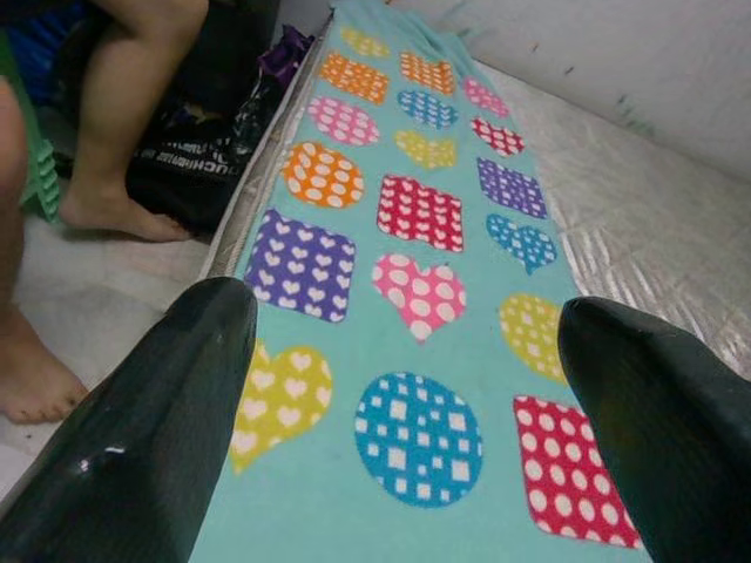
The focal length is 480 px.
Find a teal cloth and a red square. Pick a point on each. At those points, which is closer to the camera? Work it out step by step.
Teal cloth: at (306, 503), depth ≈ 36.8 cm
Red square: at (415, 211), depth ≈ 68.2 cm
Compare the depths: 36.8 < 68.2
Closer: teal cloth
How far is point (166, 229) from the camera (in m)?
0.97
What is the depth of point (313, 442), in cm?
40.3
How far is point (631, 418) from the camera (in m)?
0.08
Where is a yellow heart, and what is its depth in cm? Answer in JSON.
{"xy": [426, 153], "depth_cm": 80.7}
